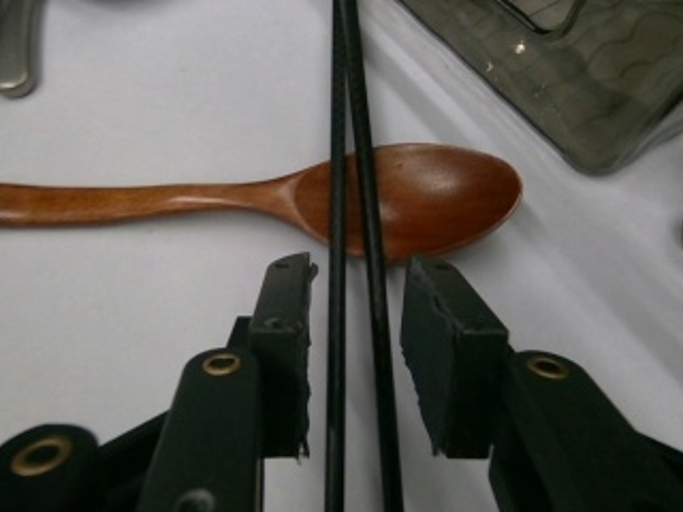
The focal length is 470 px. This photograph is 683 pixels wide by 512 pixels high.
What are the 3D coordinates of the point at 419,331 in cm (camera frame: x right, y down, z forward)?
(1.3, 1.3, 8.2)

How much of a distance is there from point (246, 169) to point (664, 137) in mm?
138

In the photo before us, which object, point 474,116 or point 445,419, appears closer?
point 445,419

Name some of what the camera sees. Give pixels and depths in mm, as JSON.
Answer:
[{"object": "wooden spoon", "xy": [233, 199], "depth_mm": 142}]

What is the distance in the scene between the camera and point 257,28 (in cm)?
19.1

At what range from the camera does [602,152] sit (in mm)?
148

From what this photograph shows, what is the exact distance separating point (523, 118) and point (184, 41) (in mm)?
138

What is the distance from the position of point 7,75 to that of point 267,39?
0.106 metres

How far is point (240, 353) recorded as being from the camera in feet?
0.227

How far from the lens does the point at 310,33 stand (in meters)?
0.189

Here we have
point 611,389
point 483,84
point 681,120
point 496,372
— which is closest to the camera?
point 496,372

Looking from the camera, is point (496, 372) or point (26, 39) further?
point (26, 39)

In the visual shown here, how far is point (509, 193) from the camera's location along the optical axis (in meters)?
0.133

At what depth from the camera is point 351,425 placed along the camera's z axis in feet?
0.390

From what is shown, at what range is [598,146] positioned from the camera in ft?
0.483

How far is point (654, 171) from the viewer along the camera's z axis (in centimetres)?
15.8

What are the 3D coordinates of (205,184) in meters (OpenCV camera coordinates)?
(-0.047, -0.025, 0.158)

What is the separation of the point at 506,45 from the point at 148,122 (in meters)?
0.129
